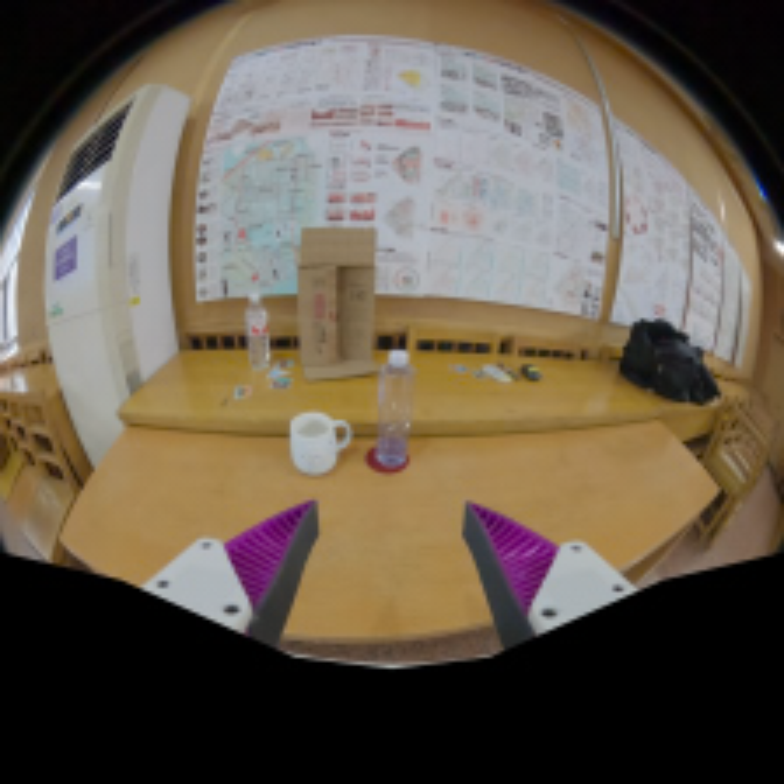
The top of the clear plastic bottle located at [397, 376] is 0.22 m above the table.
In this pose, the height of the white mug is 0.10 m.
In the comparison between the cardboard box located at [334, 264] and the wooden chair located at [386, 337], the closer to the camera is the cardboard box.
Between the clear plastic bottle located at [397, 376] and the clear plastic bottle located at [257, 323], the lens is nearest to the clear plastic bottle located at [397, 376].
